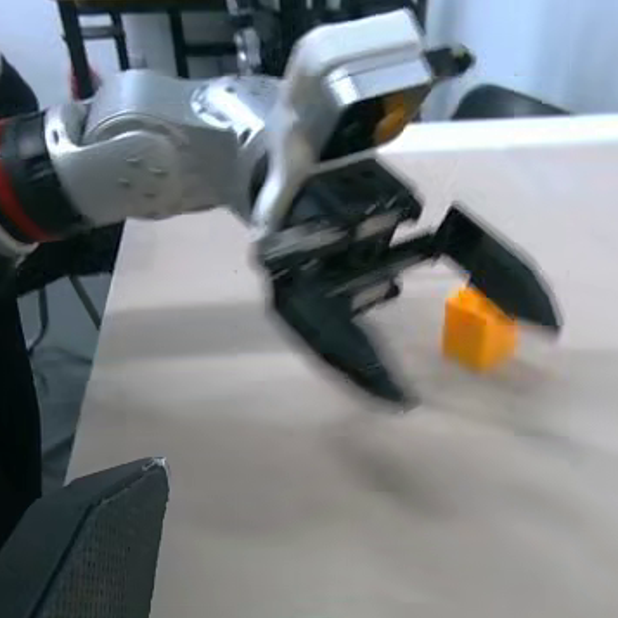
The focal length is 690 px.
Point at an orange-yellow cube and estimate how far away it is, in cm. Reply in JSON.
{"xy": [478, 328], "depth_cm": 36.9}
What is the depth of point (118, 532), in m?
0.079
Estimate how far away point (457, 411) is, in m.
0.355
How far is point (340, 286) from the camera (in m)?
0.291
